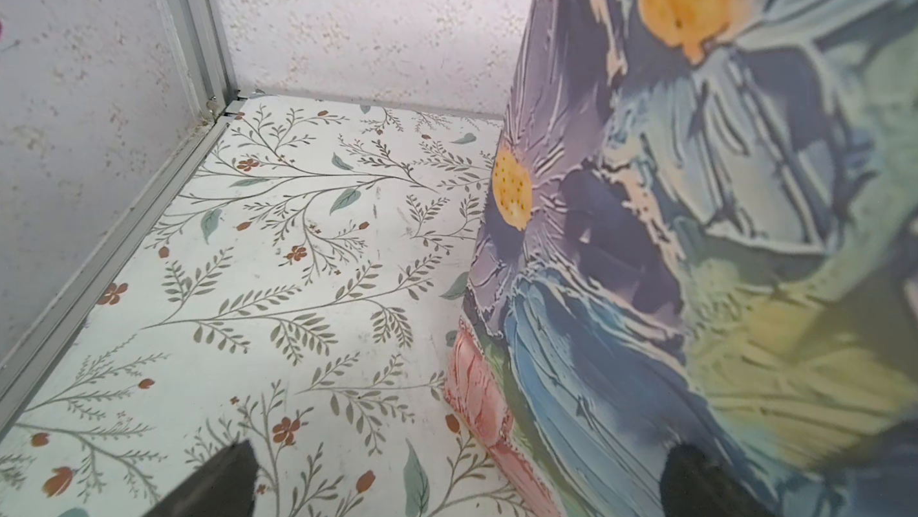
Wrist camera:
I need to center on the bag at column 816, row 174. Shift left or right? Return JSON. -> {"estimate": "right"}
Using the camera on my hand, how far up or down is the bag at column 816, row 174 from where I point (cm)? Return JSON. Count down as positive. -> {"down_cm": -6.8}
